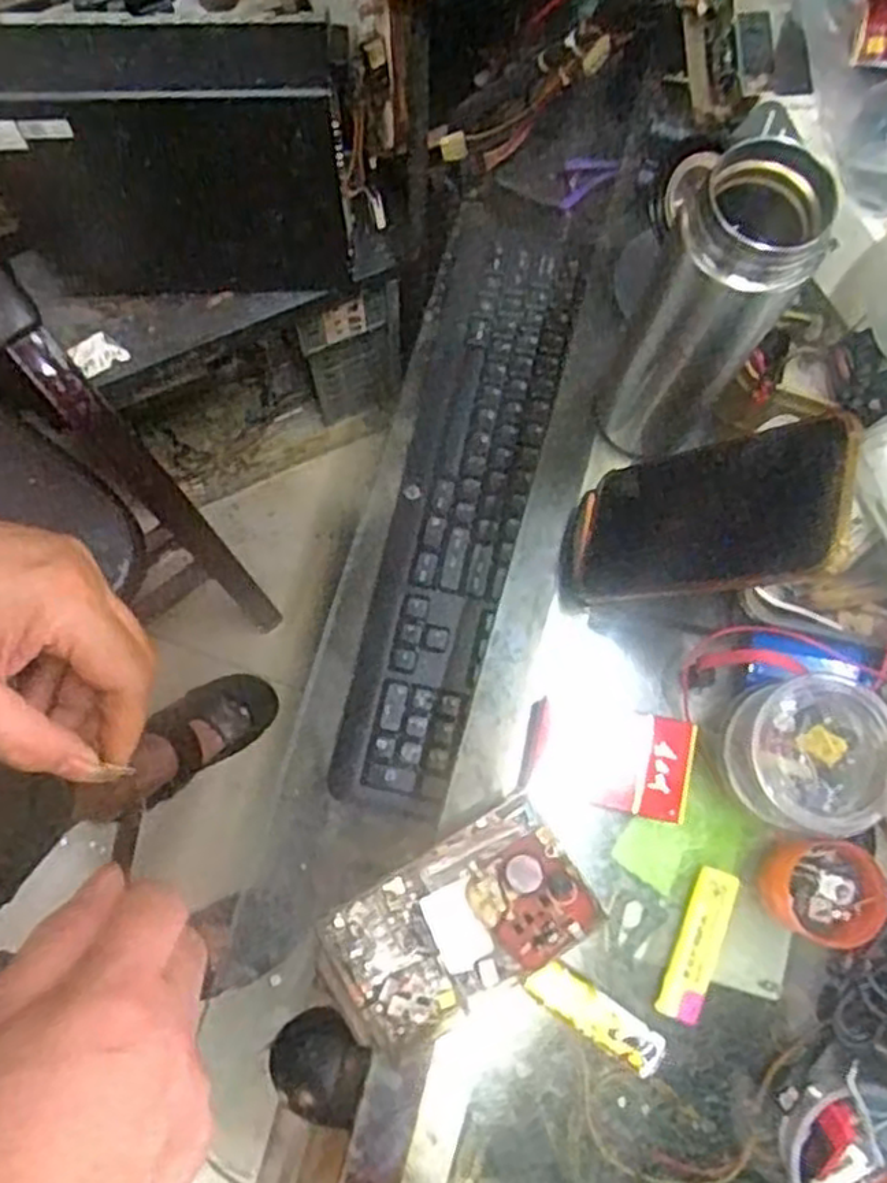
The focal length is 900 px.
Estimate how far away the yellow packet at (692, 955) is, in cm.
49.3
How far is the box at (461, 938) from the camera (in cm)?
48.2
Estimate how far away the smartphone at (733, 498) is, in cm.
46.4
